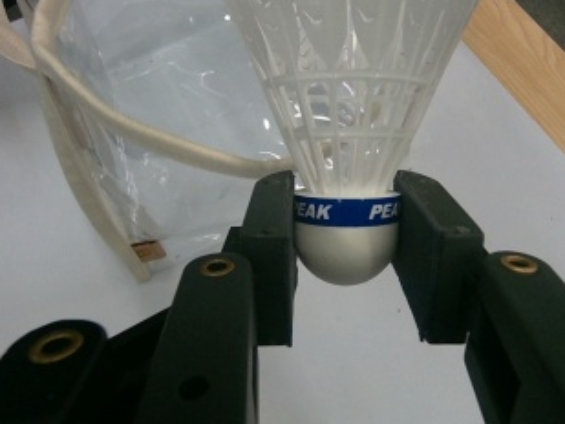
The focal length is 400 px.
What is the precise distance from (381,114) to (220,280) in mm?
50

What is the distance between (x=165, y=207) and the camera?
339mm

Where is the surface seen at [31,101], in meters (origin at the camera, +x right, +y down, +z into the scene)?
(-0.227, -0.101, 0.380)

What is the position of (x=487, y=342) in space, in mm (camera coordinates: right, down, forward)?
(38, 24, 71)

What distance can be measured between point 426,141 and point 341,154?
0.282m

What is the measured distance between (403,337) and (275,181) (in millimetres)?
235

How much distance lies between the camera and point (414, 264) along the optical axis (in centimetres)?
8.9

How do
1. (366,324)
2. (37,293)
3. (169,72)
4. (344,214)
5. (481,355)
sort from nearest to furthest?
(481,355) → (344,214) → (366,324) → (37,293) → (169,72)

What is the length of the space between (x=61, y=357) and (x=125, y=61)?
0.392m

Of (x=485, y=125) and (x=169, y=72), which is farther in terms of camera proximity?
(x=169, y=72)

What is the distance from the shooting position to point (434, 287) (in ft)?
0.258

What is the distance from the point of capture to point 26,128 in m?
0.372

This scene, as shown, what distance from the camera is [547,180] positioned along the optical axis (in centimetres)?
32.4

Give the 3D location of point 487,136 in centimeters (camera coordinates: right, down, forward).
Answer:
(18.3, -6.8, 34.1)

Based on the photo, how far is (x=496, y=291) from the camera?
66 millimetres

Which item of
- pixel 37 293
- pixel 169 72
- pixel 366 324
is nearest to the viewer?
pixel 366 324

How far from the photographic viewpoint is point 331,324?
301mm

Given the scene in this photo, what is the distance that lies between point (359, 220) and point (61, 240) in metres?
0.313

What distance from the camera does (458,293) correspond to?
0.078 metres

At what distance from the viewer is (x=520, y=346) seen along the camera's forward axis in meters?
0.057

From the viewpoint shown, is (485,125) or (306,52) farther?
(485,125)

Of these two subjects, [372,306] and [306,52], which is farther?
[372,306]
